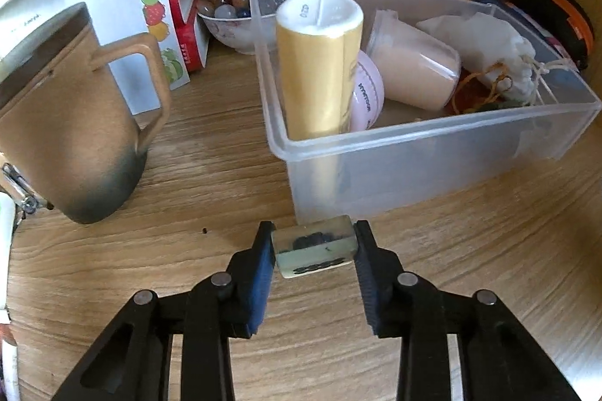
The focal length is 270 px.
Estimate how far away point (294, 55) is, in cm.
6.9
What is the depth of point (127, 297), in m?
0.107
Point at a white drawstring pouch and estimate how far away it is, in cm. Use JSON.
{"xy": [490, 55], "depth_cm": 15.3}
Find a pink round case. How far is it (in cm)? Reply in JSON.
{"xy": [368, 94], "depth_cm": 13.1}
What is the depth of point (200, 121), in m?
0.187
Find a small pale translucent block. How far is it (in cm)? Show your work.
Location: (315, 248)
Endpoints: (275, 256), (356, 238)
Apparent span = sqrt((356 - 275)^2 + (256 - 238)^2) = 83 px
Real span ≈ 3.3 cm
Distance = focal length * real span / apparent span = 270 * 3.3 / 83 = 10.7 cm
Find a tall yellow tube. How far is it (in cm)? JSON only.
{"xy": [318, 72], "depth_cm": 7.2}
